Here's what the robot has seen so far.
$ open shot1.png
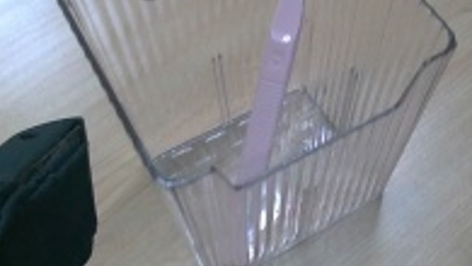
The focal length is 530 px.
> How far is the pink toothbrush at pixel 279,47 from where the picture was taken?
21.1 cm
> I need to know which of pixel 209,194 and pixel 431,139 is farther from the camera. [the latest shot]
pixel 431,139
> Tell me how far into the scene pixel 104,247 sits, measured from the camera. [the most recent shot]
25.2 cm
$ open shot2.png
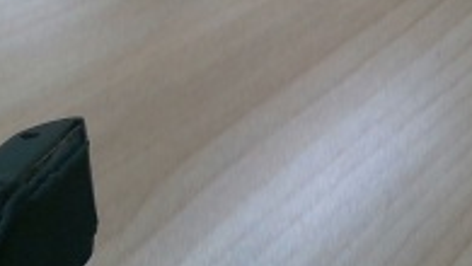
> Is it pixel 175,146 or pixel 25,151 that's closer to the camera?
pixel 25,151
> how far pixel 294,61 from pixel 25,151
11.6 cm
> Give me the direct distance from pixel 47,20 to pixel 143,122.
5.9 cm
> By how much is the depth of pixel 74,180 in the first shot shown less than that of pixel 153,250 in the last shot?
6.0 cm
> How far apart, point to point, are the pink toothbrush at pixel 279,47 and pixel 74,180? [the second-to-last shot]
13.8 cm
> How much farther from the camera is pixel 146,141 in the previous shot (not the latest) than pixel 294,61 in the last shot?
8.1 cm
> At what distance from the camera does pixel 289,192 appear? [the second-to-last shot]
19.0 cm
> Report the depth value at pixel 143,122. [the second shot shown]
17.1 cm
